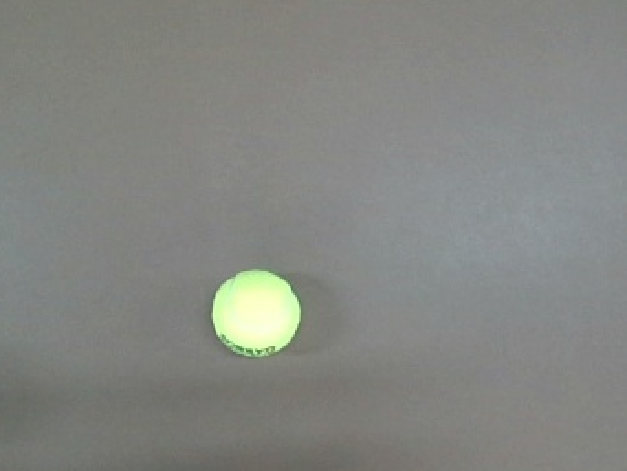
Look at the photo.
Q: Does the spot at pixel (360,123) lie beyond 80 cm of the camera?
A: No.
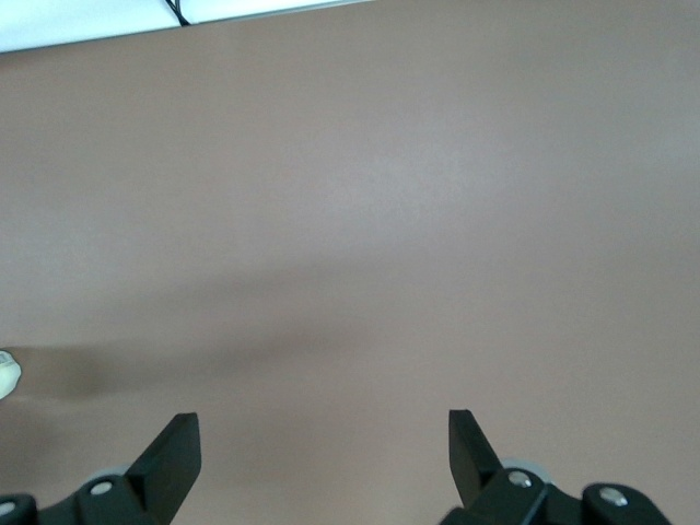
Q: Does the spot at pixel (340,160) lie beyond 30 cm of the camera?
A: Yes.
